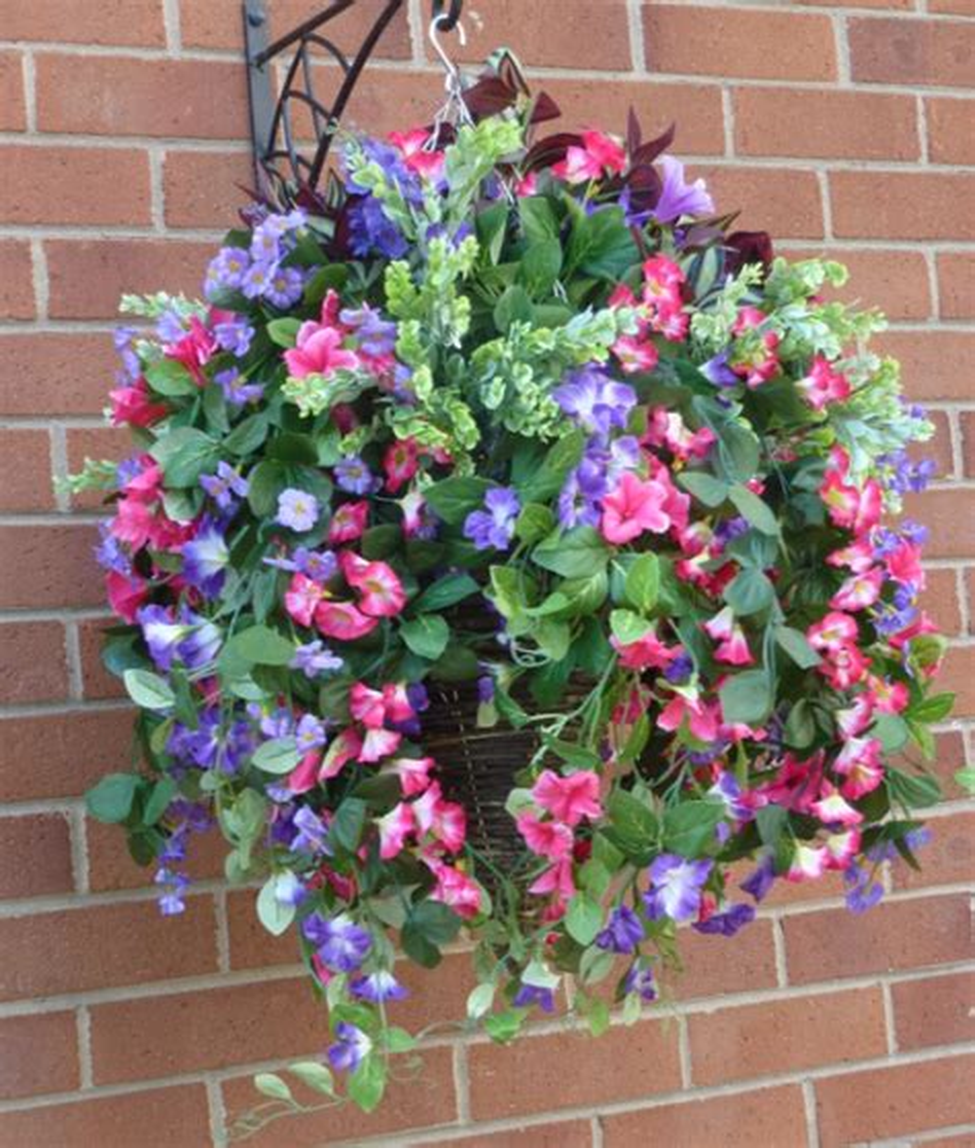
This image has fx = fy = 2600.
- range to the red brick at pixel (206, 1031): 7.1 ft
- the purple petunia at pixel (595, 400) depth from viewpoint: 5.8 ft
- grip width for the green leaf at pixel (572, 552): 0.1 ft
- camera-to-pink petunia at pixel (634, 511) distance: 5.6 ft
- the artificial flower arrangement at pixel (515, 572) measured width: 1.8 ft
